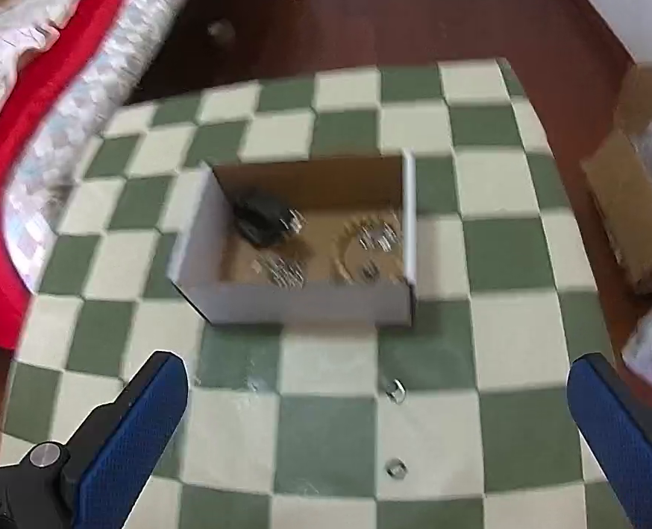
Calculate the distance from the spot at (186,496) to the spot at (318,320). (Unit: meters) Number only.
0.182
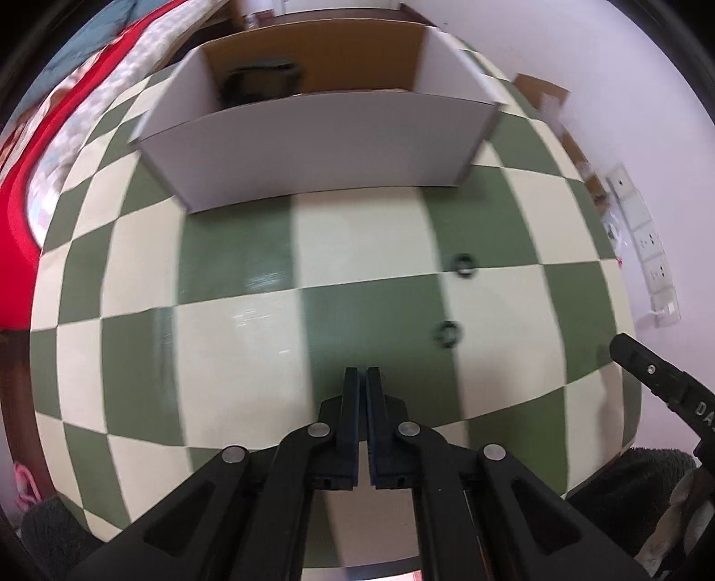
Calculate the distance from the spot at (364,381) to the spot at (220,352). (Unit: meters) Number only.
0.076
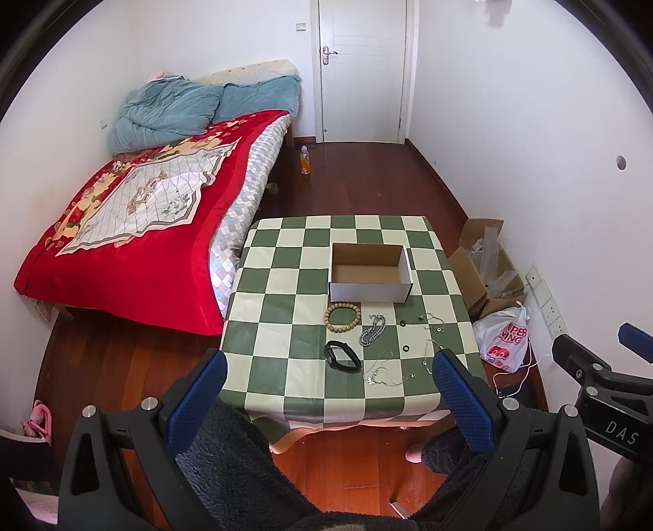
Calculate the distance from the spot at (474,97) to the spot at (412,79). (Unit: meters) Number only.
1.142
